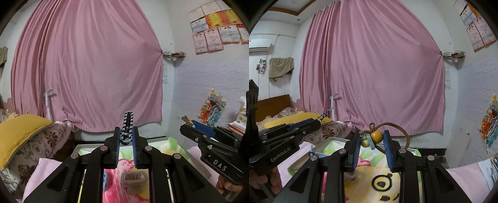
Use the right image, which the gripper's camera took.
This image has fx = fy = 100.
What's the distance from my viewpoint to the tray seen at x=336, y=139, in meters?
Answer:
0.369 meters
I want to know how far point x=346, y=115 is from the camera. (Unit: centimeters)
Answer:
134.6 centimeters
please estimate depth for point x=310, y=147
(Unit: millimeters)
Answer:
330 millimeters
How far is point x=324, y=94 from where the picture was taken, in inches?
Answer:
53.7 inches
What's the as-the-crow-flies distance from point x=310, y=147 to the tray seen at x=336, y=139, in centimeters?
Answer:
12.9 centimeters
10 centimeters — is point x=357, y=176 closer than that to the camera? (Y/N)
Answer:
N
